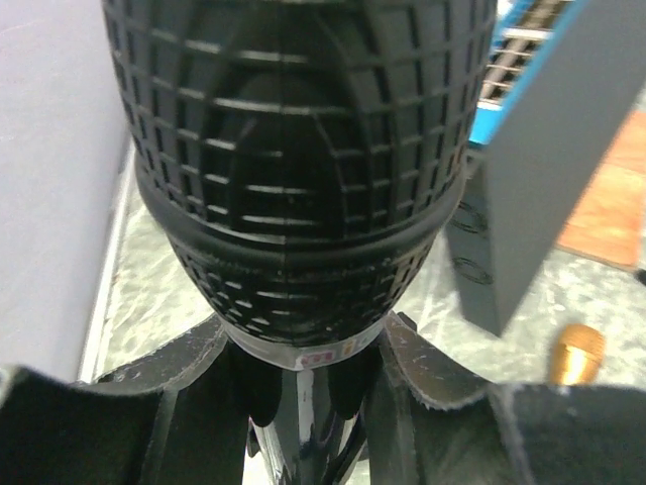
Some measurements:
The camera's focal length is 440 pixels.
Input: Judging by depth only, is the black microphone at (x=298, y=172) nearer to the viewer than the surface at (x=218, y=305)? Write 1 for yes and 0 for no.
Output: 1
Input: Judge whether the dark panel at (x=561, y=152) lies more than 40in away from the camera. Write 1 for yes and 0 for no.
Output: 0
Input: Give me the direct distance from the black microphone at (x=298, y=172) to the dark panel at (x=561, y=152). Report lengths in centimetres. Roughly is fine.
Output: About 37cm apart.
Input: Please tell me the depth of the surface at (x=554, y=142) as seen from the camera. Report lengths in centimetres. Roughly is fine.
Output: The surface at (x=554, y=142) sits about 33cm away.
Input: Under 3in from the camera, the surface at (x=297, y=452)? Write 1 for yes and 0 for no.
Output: 0
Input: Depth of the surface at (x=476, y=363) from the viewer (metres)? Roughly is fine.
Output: Roughly 0.47m.
